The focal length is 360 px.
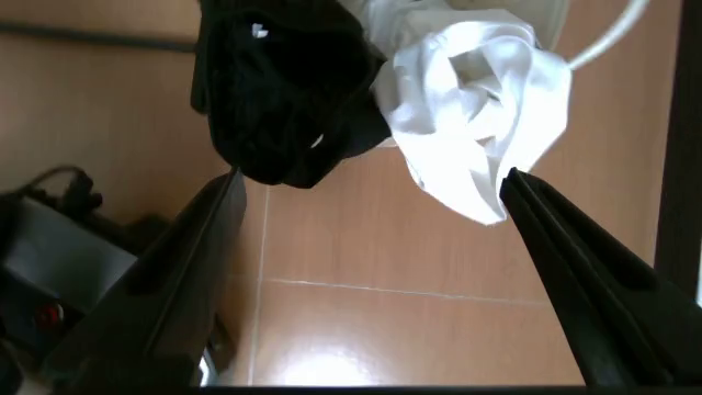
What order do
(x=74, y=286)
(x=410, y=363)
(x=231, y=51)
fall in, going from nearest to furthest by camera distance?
(x=231, y=51)
(x=74, y=286)
(x=410, y=363)

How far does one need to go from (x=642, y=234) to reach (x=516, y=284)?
283mm

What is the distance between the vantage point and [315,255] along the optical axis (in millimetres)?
716

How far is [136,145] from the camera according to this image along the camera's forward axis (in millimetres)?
727

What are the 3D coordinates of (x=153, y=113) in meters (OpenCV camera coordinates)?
(-0.406, -0.174, 0.727)

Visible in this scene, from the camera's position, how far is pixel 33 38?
729 mm

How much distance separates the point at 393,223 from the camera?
28.30 inches

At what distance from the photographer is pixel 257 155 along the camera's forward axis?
1.389 feet

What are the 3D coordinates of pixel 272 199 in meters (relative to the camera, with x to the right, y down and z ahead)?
(-0.156, 0.002, 0.721)

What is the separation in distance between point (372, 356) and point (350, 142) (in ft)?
1.62

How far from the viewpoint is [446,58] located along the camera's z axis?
394 millimetres

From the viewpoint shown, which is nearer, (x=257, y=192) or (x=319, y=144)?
(x=319, y=144)

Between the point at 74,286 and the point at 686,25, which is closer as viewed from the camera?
the point at 74,286

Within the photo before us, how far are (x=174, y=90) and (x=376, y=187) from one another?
0.46m

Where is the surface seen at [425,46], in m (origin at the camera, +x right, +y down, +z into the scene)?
(0.083, -0.168, 0.393)

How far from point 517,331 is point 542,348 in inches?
2.40

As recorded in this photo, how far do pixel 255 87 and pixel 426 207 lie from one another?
0.44 metres

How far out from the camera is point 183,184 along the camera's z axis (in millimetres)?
725

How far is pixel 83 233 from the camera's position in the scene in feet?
1.54

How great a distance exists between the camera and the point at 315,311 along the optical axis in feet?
2.34

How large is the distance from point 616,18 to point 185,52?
2.950 ft

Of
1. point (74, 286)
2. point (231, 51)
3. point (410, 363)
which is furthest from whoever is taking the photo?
point (410, 363)
